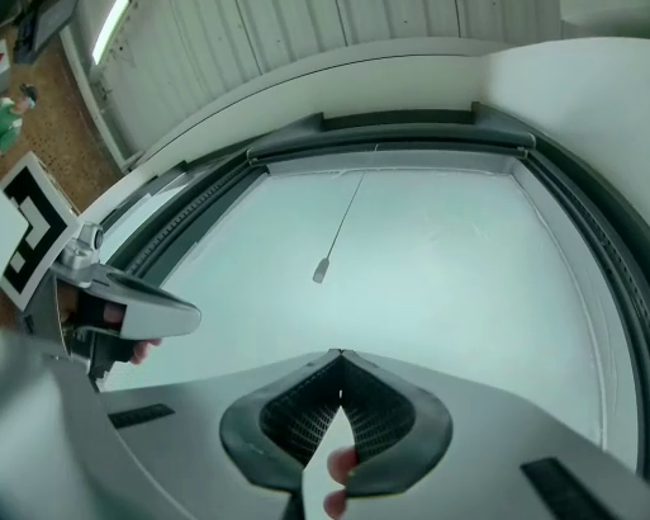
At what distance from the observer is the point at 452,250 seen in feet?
0.811

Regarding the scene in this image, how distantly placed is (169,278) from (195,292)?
129 millimetres

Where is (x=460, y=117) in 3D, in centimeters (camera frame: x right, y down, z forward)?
(70.0, -75.8, 71.8)

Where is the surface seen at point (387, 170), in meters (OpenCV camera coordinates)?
(0.165, -0.243, 0.470)

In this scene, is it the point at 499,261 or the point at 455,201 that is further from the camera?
the point at 455,201

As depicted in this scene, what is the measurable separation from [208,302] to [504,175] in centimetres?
71.7

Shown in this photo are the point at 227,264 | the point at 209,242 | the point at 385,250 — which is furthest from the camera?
the point at 209,242

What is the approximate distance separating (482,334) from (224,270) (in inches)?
16.09

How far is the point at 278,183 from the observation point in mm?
583

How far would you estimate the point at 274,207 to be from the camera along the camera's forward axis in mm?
470

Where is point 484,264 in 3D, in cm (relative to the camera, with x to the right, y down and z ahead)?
(22.3, 0.7, 21.6)

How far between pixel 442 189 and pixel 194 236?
599 mm

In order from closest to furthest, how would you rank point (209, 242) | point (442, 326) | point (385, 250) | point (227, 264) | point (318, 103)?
1. point (442, 326)
2. point (385, 250)
3. point (227, 264)
4. point (209, 242)
5. point (318, 103)

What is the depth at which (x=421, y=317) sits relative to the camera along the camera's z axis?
0.650ft

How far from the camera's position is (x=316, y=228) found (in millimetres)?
363

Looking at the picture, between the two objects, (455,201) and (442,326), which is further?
(455,201)

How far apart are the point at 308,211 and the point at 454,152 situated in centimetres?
37.3

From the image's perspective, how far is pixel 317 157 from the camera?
512mm

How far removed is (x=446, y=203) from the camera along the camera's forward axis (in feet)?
1.061

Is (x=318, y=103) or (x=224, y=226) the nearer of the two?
(x=224, y=226)

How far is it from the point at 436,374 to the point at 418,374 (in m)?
0.019

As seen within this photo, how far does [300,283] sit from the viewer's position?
278 millimetres

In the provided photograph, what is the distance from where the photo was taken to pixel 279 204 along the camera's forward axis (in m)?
0.472
